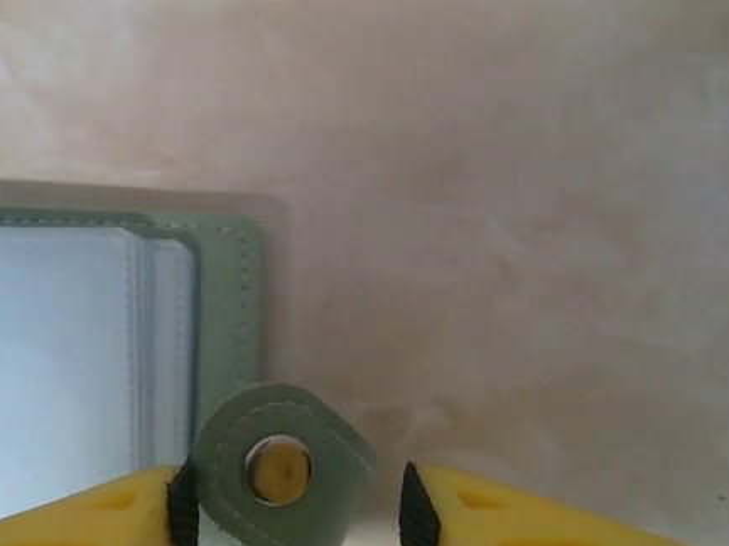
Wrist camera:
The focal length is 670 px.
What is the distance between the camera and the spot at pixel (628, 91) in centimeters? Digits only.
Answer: 11.6
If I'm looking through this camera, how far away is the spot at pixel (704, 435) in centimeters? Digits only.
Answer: 11.8
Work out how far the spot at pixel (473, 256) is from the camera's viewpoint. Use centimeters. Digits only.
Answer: 11.7
